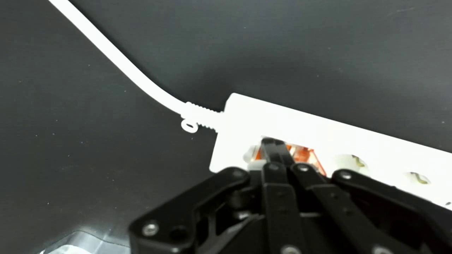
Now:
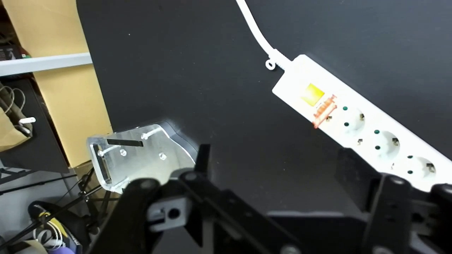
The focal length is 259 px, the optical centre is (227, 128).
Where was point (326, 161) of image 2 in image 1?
hidden
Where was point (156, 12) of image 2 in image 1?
out of view
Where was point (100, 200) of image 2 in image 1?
out of view
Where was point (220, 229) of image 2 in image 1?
on the gripper
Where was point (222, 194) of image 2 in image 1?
on the gripper
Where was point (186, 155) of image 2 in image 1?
out of view
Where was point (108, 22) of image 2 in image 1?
out of view
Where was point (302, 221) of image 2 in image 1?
on the gripper
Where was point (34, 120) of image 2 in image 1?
out of view
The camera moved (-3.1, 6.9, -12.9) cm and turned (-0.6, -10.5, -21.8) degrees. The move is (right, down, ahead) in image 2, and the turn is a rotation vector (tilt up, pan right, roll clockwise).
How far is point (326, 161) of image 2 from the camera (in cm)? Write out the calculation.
Match in image 1: hidden, so can't triangulate
Estimated depth ≈ 34.8 cm
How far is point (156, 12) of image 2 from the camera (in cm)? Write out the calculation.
Match in image 1: out of view, so can't triangulate
Estimated depth ≈ 38.4 cm
